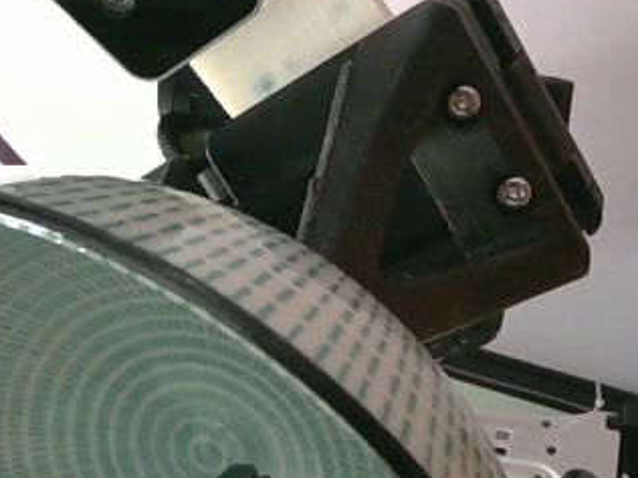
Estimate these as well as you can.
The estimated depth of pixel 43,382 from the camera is 13.0 cm.
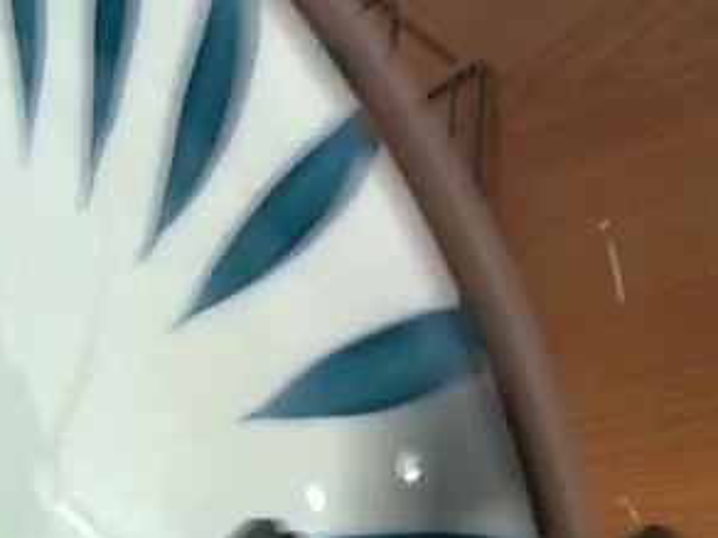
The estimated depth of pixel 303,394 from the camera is 12.4 cm.
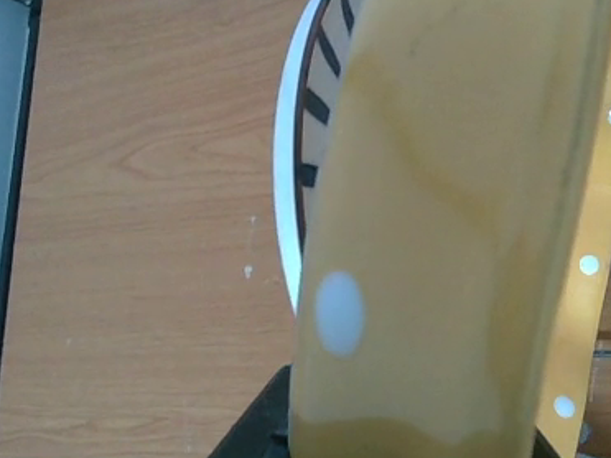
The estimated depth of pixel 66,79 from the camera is 54.5 cm.
